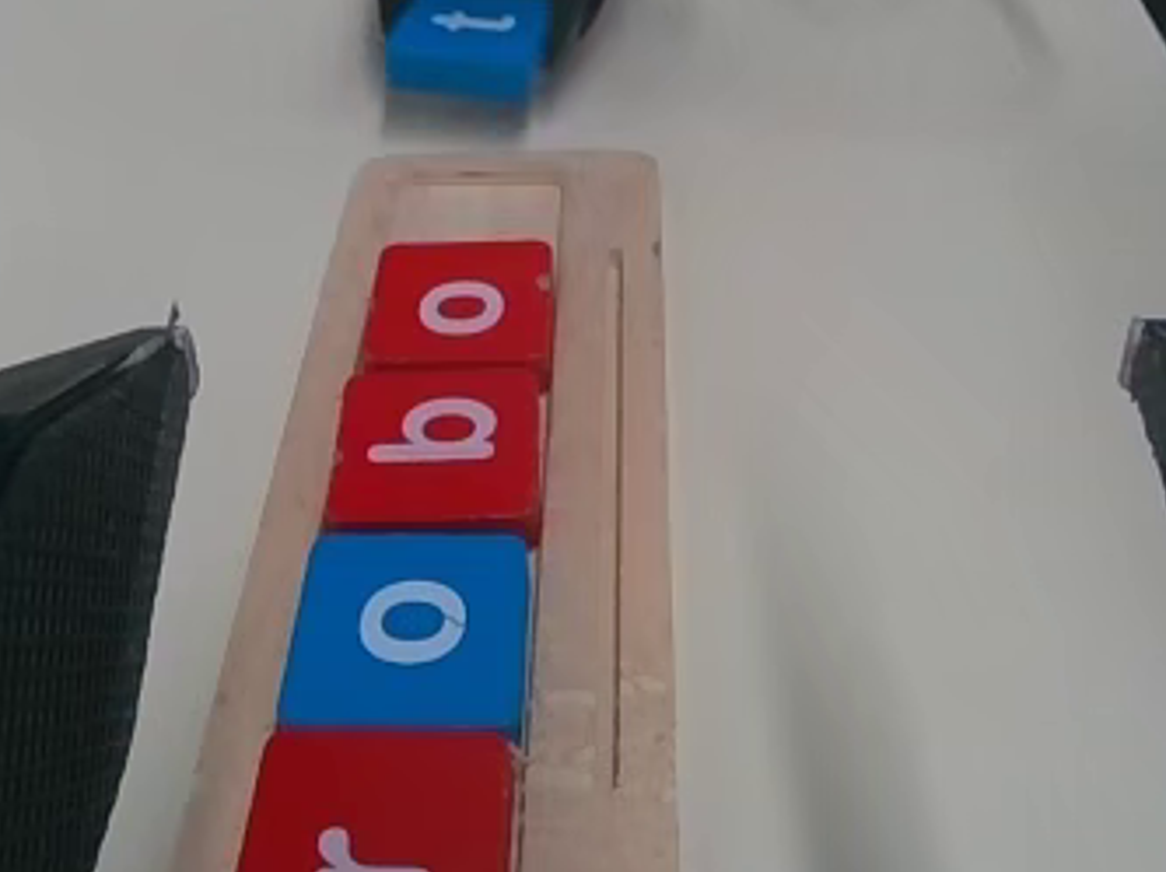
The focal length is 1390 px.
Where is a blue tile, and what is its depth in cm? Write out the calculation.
Location: (407, 635)
Edge pixels: (296, 624), (527, 639)
Apparent size = sqrt((527 - 296)^2 + (639 - 624)^2) = 231 px
True size ≈ 3.1 cm
Distance from the camera = focal length * true size / apparent size = 1390 * 3.1 / 231 = 18.7 cm
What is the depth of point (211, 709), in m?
0.181
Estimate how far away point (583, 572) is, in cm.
19.4
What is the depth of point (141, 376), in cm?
9.4
